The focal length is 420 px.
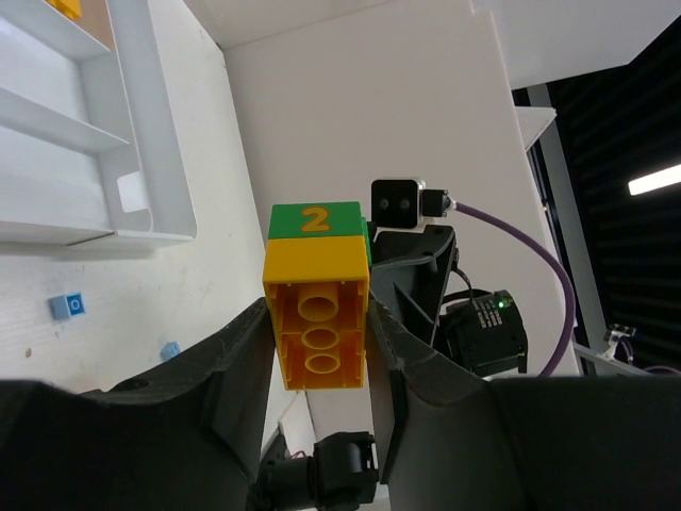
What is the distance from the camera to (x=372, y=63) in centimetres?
82.8

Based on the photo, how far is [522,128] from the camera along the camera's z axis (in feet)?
4.75

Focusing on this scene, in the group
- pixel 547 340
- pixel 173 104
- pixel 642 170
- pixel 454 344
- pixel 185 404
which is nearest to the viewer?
pixel 185 404

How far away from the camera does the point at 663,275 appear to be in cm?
272.1

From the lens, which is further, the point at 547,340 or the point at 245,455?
the point at 547,340

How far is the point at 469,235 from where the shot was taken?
2.659 ft

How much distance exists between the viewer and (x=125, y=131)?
34.2 cm

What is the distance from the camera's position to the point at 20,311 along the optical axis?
0.25m

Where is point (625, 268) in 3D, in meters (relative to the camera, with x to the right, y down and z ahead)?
(2.110, 0.056, 3.076)

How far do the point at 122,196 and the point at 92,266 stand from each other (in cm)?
8.4

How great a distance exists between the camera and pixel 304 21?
83.0 centimetres

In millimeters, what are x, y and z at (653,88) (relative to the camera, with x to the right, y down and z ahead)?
(1877, -1039, 2482)

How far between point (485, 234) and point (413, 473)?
2.604 feet

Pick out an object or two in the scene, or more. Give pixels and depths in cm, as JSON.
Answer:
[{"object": "yellow brick", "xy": [317, 330], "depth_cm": 14.6}]

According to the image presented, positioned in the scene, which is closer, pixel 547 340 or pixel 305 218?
pixel 305 218

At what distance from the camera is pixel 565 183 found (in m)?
3.35

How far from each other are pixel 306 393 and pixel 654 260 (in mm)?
2911

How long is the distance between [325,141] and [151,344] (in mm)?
582
